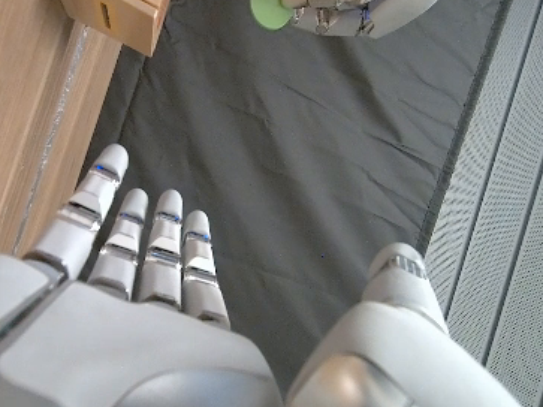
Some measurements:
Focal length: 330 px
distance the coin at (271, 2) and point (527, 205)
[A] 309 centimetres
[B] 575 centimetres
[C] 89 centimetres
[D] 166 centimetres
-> [D]
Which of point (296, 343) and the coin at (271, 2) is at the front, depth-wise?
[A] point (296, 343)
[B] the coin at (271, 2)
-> [B]
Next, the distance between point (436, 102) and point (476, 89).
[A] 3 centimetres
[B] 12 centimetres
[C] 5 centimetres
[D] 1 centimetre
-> [B]
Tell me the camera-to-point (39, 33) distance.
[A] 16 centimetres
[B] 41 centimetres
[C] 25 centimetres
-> [C]
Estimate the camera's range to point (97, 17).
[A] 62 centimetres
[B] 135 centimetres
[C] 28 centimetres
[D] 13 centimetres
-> [C]
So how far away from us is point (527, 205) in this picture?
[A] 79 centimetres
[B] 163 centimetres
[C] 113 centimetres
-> [B]
